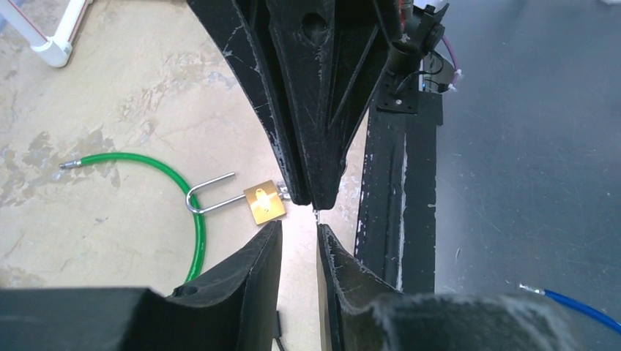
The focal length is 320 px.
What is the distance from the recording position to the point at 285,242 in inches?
17.56

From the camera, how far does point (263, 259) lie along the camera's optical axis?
3.81 inches

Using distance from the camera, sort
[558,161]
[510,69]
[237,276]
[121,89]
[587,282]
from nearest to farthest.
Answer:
[237,276]
[587,282]
[558,161]
[121,89]
[510,69]

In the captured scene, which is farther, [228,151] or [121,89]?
[121,89]

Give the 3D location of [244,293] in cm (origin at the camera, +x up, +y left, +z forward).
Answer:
(-2.7, 1.6, 7.2)

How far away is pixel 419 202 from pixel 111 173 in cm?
47.0

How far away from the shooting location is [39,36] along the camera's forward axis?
501mm

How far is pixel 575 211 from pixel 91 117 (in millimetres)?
784

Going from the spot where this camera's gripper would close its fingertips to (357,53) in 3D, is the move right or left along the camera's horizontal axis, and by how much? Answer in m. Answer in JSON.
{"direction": "right", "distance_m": 0.024}

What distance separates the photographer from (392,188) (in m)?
0.48

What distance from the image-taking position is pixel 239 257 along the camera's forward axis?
0.325 ft

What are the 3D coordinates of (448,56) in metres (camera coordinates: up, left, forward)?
(0.228, -0.249, 0.586)

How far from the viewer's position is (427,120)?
52.7 centimetres

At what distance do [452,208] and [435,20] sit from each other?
269 millimetres

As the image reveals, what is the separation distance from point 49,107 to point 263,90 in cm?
60.0

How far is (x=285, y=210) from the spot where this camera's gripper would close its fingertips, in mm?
319

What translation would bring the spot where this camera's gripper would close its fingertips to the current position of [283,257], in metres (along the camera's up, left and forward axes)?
(-0.086, 0.036, 0.290)

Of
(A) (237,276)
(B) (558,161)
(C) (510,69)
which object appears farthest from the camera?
(C) (510,69)

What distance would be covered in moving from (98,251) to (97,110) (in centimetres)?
24.4

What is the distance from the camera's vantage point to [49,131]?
0.51 meters

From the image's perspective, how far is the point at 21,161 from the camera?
19.02 inches

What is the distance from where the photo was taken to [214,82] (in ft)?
1.82

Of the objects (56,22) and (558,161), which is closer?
(558,161)

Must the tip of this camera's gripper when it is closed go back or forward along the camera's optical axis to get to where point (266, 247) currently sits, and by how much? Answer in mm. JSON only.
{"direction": "back", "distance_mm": 41}

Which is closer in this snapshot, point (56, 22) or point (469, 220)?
point (469, 220)

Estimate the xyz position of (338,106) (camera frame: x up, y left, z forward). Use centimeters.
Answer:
(2.8, -0.9, 12.1)

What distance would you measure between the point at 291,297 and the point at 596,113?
605 millimetres
